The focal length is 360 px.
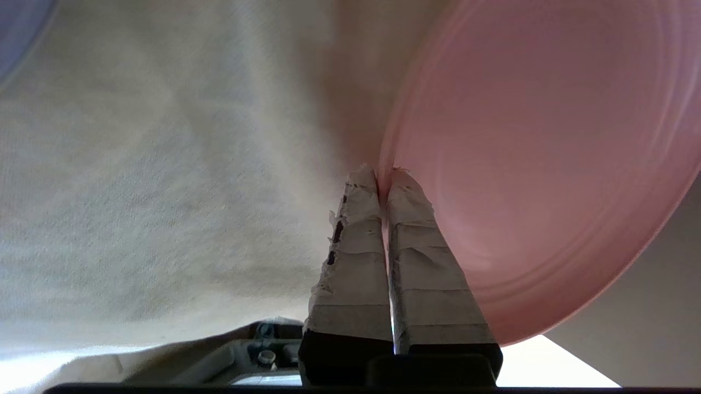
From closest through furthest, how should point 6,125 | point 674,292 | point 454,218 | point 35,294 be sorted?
point 6,125, point 35,294, point 454,218, point 674,292

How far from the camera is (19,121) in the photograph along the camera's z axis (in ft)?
0.330

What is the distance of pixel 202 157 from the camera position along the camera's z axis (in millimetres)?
130

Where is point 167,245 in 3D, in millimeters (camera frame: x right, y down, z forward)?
(-73, 17, 138)

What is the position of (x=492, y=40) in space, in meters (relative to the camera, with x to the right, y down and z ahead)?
(0.056, -0.065, 0.141)

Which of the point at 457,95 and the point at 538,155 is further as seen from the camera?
the point at 538,155

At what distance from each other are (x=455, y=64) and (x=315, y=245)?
0.320 feet

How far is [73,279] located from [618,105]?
0.264 metres

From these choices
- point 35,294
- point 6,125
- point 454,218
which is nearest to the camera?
point 6,125

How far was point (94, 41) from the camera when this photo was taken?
103 mm

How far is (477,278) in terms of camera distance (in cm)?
19.5

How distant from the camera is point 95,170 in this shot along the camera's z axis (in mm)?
115

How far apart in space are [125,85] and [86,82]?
0.40 inches

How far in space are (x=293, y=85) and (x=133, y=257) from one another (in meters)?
0.089

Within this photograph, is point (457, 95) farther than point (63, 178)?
Yes

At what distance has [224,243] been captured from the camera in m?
0.148

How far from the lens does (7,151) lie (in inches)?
4.00

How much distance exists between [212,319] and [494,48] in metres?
0.175

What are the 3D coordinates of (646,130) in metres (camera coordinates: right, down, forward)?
(0.164, -0.040, 0.196)

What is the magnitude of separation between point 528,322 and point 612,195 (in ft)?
0.302

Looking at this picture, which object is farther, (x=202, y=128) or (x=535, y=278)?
(x=535, y=278)

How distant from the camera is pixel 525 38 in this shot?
0.147 meters

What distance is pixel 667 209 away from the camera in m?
0.204
